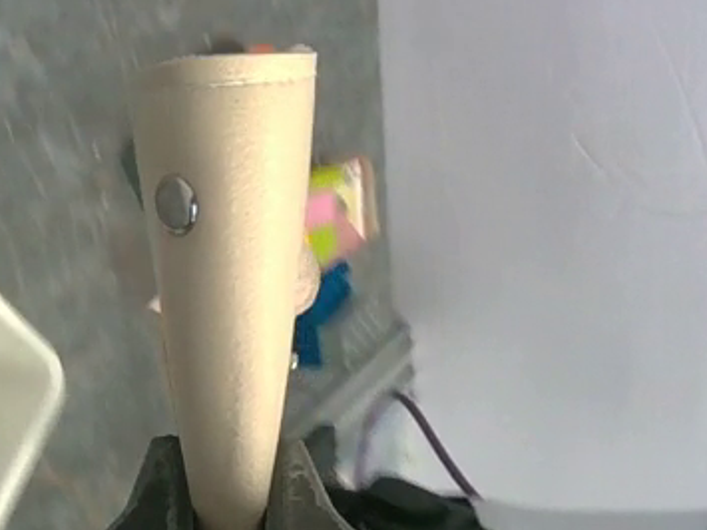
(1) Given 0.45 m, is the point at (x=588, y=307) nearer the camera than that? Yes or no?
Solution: No
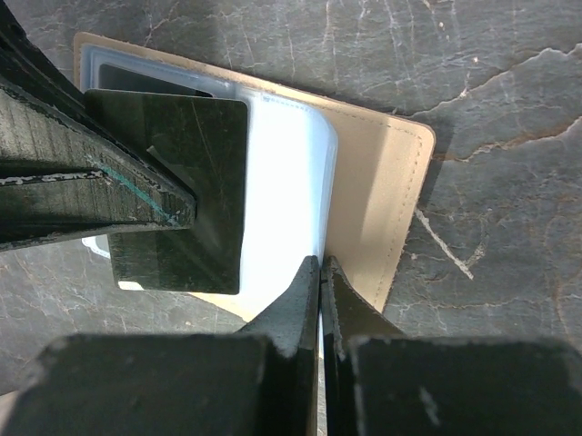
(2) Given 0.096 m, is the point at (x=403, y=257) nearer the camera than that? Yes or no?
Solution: No
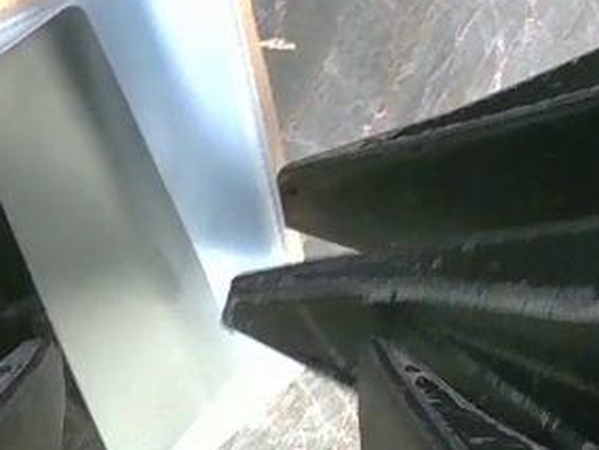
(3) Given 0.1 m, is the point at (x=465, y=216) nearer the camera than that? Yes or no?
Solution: No
